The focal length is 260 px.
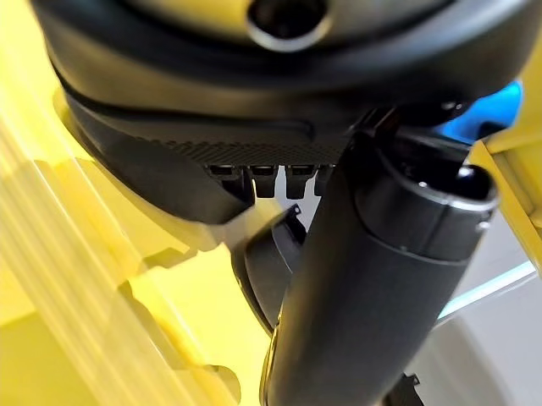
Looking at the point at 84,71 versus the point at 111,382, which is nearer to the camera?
the point at 84,71

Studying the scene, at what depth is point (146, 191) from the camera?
0.428 feet

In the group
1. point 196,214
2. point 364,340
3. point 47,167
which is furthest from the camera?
point 196,214

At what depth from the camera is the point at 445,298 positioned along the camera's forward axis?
62 millimetres

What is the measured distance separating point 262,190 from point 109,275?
7.9 cm

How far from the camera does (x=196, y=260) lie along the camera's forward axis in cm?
14.6

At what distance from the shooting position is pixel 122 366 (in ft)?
0.353

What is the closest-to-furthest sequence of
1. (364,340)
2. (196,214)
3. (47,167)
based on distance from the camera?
(364,340) → (47,167) → (196,214)

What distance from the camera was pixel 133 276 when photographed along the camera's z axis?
11.2cm

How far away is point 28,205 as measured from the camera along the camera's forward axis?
101mm

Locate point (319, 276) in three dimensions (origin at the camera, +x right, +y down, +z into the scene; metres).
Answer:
(0.010, 0.016, 0.070)

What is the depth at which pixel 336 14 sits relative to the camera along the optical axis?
0.039 m

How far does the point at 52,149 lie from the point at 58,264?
0.048 m

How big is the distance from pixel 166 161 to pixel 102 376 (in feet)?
0.315

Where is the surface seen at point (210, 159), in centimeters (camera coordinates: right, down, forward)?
(-2.5, -2.0, 8.7)

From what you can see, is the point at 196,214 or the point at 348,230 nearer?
the point at 348,230

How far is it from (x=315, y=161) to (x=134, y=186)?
0.096 meters

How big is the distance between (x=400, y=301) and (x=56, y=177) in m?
0.131

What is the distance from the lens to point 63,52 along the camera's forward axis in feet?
0.135

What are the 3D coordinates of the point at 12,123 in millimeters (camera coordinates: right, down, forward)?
(-104, -36, 96)

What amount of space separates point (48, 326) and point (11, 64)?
11.2 cm

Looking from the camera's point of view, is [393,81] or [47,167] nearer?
[393,81]

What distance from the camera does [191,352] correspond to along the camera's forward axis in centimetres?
12.1
